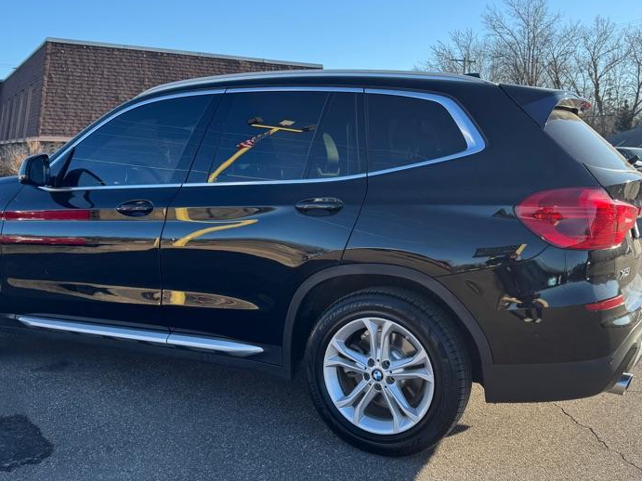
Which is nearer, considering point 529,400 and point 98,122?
point 529,400

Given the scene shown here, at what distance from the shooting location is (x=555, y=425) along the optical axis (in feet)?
12.2

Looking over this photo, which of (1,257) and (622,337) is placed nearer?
(622,337)

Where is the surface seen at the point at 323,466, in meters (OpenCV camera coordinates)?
(0.01, 1.11, 3.16)

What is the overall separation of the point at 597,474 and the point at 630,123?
2762 inches

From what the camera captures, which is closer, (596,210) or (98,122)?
(596,210)

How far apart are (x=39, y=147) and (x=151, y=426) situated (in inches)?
887

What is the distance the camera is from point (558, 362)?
9.79 feet

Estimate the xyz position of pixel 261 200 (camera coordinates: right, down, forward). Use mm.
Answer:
(-315, -213, 3453)

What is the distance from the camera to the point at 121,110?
4162 millimetres

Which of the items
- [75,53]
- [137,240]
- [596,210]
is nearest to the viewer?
[596,210]

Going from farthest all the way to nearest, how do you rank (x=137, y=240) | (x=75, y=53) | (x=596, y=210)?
(x=75, y=53) > (x=137, y=240) > (x=596, y=210)

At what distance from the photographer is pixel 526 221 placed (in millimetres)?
2946

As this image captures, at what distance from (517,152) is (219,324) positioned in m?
1.80

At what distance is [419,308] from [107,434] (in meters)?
1.79

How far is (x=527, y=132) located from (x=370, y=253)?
931 mm

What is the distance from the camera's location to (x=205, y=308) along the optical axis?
11.9 feet

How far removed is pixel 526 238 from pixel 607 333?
1.89 ft

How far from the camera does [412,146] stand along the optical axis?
329 centimetres

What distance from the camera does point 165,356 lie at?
3.85m

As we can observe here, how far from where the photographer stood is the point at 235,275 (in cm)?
352

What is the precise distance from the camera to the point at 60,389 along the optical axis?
4.04 metres

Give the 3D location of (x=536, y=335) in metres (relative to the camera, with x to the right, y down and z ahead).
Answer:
(0.98, 0.43, 2.97)
